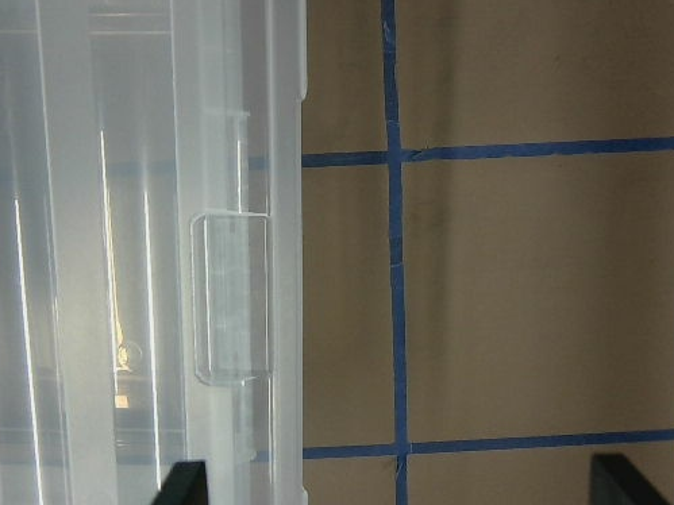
Please determine how far apart the spot at pixel (x=585, y=135) and the table at (x=549, y=301) are. Report lengths in cm. Answer in JSON.
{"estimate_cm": 13.1}
Give the depth of the table at (x=549, y=301) relative to the camera. Report lengths in cm. Answer in JSON.
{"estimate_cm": 49.4}
how far is it the spot at pixel (x=616, y=111) to the spot at pixel (x=351, y=427)
Report lengths in cm. Answer in JSON.
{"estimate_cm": 32.1}
Give the depth of the spot at pixel (x=307, y=288) relative to the camera. Report lengths in cm. Answer in JSON.
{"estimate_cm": 49.0}
How far is the spot at pixel (x=445, y=344) from me, looking through this camera? Report lengths in cm. Answer in JSON.
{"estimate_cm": 50.0}
From the viewpoint of this shot, is the spot at pixel (x=401, y=300) under 100 cm away? Answer in JSON.
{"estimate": true}
How far is the spot at pixel (x=401, y=300) to the spot at pixel (x=445, y=344)? Report lengths in cm. Answer in JSON.
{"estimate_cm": 5.1}
